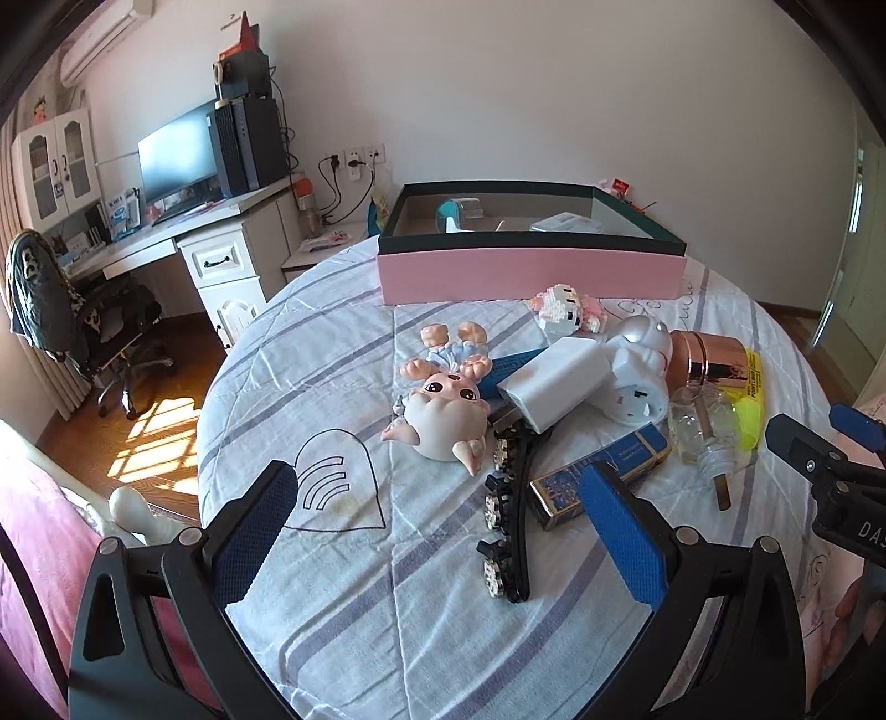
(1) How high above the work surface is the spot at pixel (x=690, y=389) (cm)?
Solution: 1.6 centimeters
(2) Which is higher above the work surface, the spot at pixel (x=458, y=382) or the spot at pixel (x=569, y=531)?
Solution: The spot at pixel (x=458, y=382)
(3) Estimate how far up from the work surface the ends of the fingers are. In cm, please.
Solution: 2.8 centimeters
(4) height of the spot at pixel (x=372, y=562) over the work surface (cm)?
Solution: 0.0 centimeters
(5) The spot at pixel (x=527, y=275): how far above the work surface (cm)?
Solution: 1.9 centimeters
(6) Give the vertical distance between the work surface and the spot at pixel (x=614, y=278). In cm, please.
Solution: 1.8 centimeters
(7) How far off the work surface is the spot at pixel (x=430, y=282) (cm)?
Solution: 1.6 centimeters
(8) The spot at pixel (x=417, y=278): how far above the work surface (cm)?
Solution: 1.9 centimeters
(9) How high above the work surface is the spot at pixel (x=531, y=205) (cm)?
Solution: 2.3 centimeters
